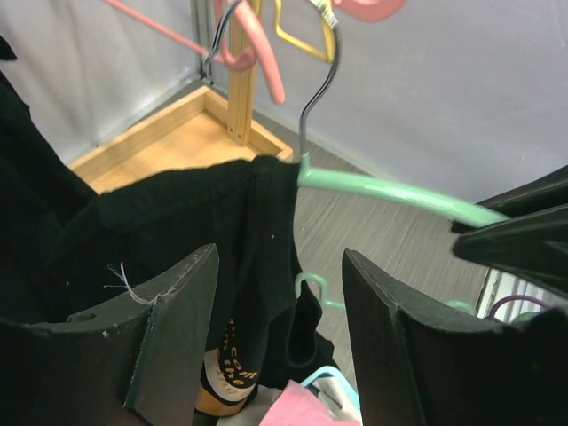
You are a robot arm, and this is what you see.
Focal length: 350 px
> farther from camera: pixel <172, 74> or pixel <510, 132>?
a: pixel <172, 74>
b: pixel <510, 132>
a
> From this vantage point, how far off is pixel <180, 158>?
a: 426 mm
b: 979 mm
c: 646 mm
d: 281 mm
c
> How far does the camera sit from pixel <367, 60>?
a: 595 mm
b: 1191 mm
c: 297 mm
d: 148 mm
a
